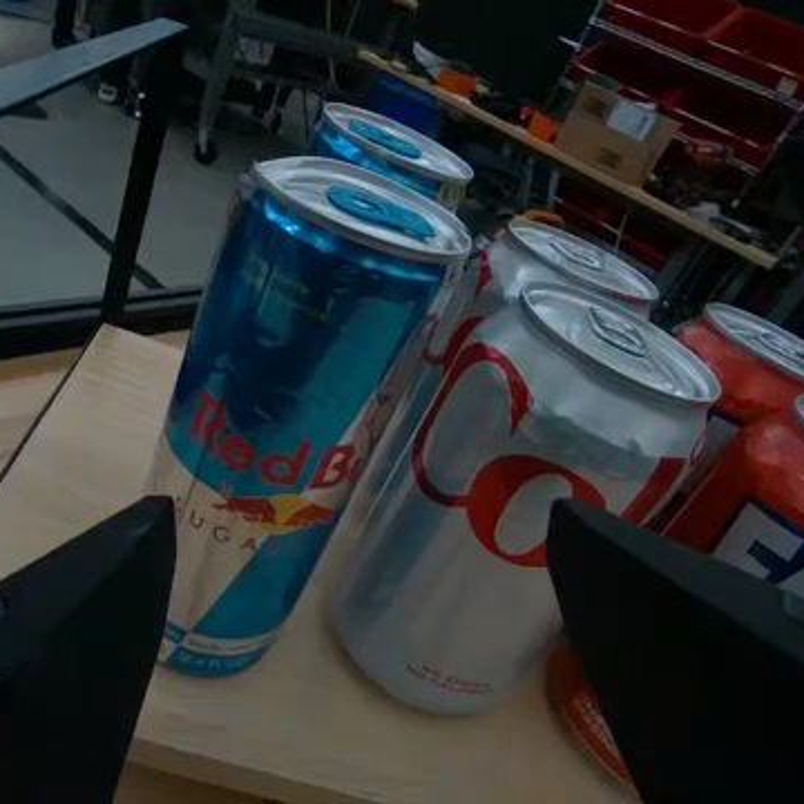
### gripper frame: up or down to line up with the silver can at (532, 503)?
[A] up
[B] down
B

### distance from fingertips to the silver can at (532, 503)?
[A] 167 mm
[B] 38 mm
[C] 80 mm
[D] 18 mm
C

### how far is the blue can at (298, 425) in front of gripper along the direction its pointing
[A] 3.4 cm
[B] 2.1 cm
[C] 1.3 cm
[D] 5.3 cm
D

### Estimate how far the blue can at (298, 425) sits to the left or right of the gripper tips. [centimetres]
Left 1.1 cm.

